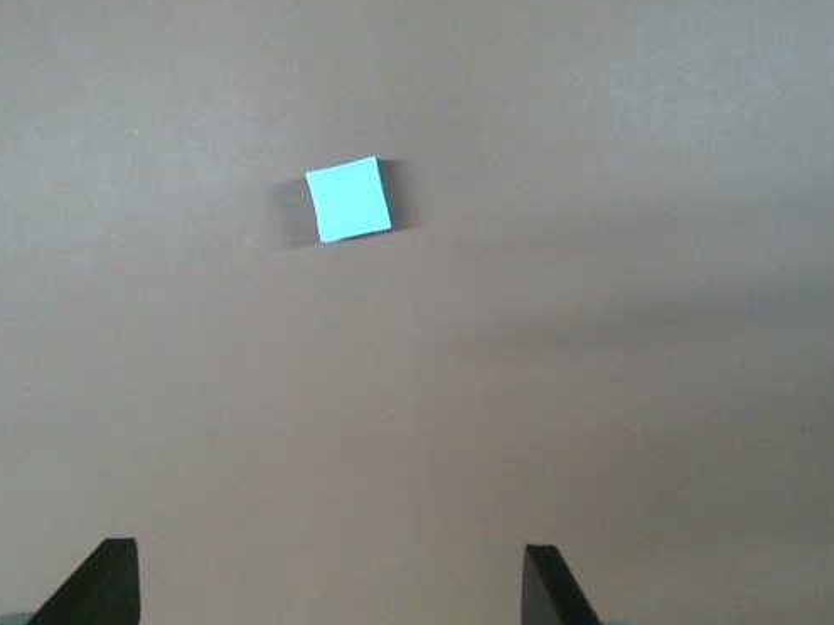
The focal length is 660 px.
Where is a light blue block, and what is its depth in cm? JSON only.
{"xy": [346, 192], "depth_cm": 53.4}
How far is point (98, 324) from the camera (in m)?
0.615
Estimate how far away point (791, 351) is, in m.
0.615
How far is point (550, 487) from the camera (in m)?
0.646
